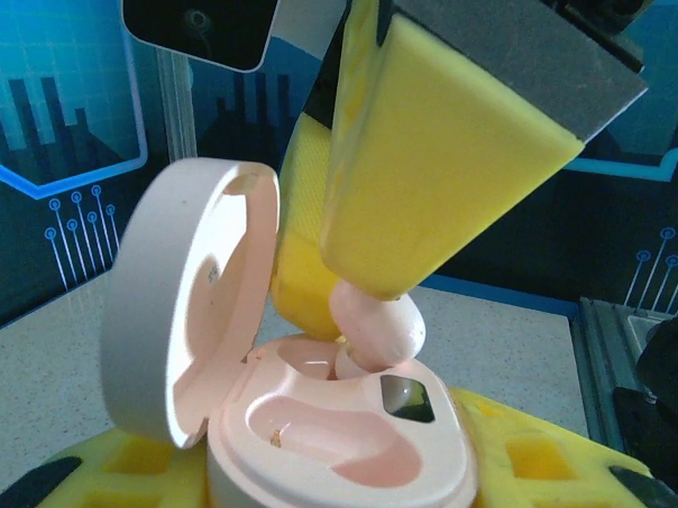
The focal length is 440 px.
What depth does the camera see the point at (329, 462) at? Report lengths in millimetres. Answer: ~62 millimetres
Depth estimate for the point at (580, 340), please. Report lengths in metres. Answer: ~0.589 metres
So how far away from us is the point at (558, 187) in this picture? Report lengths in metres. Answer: ~0.630 metres
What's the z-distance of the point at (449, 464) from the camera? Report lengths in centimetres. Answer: ~5.6 centimetres
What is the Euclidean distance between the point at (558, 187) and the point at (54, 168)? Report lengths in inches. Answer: ~28.5 inches
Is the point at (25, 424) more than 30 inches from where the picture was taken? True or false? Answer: False
